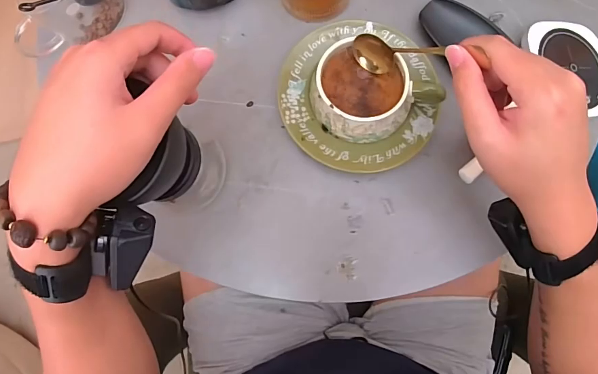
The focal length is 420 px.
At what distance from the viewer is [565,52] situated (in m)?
0.389

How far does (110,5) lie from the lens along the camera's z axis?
0.462m

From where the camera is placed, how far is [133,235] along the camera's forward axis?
0.795 ft

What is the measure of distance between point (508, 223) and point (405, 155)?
12.9cm

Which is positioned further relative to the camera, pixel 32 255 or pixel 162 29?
pixel 162 29

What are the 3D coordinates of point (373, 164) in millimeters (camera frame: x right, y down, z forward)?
(72, -22, 403)

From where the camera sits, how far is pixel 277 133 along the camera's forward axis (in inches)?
17.44

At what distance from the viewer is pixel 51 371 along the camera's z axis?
0.277m

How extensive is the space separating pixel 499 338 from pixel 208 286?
0.504 metres

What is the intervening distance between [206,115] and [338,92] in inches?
5.82

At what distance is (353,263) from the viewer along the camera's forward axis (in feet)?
1.390

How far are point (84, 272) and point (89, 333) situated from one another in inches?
2.20

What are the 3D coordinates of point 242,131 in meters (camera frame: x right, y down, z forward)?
(-0.061, -0.060, 0.446)

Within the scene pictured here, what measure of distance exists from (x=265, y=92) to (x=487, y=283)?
428mm

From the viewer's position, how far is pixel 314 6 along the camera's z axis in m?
0.427

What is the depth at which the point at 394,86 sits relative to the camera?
1.229 feet

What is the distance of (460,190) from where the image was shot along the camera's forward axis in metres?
0.427

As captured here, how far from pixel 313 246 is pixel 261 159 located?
0.352 ft

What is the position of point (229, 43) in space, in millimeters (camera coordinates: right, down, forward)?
(-78, -165, 453)
